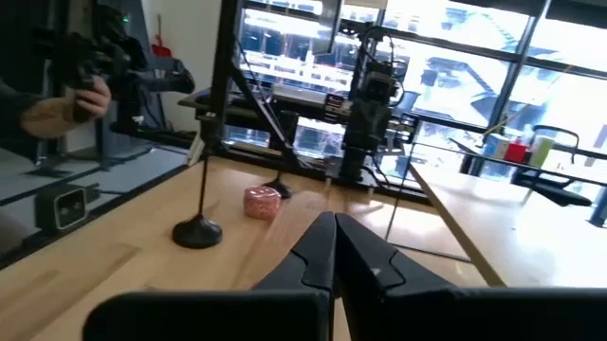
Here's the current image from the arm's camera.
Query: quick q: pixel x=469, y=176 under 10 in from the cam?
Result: no
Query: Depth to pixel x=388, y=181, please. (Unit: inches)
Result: about 31.9 in
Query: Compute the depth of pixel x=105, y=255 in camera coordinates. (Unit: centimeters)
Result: about 35.9 cm
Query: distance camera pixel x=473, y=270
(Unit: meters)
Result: about 0.505 m
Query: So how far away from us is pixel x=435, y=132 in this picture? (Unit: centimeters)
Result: about 360.8 cm
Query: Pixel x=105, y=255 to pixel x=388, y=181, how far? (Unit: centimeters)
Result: about 64.1 cm
